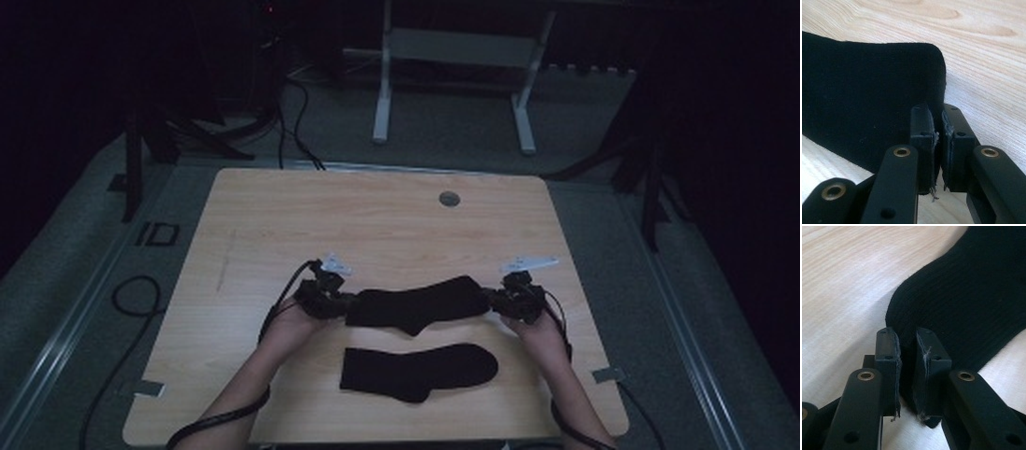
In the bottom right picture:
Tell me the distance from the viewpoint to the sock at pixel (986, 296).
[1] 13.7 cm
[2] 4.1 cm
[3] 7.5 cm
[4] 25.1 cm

1

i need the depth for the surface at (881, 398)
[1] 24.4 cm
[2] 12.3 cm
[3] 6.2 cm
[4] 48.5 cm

3

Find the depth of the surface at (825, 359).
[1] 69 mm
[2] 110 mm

2

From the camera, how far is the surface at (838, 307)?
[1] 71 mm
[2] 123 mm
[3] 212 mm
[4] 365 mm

2

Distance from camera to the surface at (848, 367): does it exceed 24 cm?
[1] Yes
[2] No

2

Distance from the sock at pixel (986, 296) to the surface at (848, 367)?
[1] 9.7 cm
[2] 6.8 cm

1

